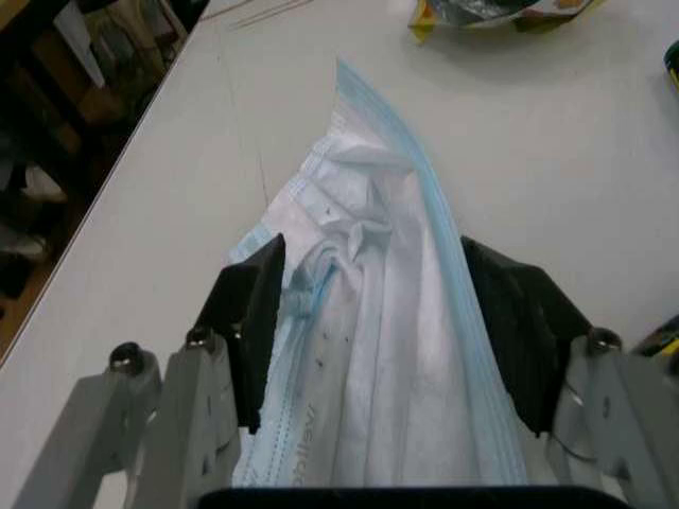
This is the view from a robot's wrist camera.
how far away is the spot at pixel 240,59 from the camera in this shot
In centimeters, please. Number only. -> 25.2
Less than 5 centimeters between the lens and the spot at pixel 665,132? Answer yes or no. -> no
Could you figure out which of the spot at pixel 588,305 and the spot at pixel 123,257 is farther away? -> spot at pixel 123,257
